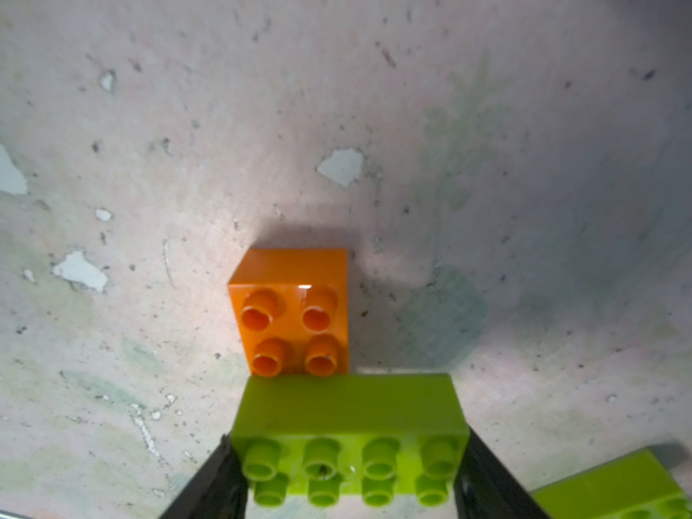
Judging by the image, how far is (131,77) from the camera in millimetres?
71

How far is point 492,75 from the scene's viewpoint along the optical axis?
70 millimetres

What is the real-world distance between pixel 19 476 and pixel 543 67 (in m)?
0.30

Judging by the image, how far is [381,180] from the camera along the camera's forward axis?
0.08 meters

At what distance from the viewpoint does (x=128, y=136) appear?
0.08m

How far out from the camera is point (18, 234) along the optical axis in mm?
91

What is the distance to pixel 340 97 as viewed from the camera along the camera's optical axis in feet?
0.24

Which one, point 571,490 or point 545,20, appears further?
point 571,490

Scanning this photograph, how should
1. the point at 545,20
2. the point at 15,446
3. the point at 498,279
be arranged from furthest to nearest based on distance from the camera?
1. the point at 15,446
2. the point at 498,279
3. the point at 545,20

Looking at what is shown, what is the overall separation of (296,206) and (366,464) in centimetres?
6.7

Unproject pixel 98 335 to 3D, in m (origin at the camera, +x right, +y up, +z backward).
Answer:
(-0.095, -0.028, -0.110)

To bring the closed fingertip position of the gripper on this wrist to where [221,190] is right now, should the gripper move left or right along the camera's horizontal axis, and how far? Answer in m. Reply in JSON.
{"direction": "left", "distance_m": 0.035}

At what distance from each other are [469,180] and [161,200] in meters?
0.09

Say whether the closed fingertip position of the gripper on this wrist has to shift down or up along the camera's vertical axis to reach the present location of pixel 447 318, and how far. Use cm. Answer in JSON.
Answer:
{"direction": "up", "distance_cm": 3.4}

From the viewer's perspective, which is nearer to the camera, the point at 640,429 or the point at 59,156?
the point at 59,156

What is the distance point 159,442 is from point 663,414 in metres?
0.24

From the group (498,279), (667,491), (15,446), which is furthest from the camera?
(15,446)

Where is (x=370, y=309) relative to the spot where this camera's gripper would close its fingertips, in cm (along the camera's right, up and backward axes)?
(0.9, 3.7, -0.9)

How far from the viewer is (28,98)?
7.3 centimetres

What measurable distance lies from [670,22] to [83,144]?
0.468ft

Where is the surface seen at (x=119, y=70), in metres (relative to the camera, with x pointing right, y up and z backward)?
(-0.055, 0.042, -0.070)

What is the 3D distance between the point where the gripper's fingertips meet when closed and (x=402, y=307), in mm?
43

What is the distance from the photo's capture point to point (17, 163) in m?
0.08

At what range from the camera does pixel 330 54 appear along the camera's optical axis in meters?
0.07

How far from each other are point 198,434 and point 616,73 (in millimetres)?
196

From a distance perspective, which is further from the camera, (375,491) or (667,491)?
(667,491)

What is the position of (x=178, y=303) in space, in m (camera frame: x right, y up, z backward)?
(-0.060, -0.015, -0.103)
